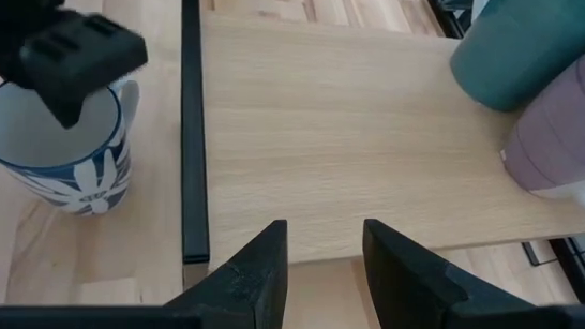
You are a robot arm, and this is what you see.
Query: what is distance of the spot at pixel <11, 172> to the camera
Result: 23.6 centimeters
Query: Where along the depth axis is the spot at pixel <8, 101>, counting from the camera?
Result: 25.0 centimeters
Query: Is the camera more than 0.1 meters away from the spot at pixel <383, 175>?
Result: yes
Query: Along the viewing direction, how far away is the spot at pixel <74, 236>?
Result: 30.6 centimeters
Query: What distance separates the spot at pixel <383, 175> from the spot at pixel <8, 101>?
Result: 27.1 centimeters
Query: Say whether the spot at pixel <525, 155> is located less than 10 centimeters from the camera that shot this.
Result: no
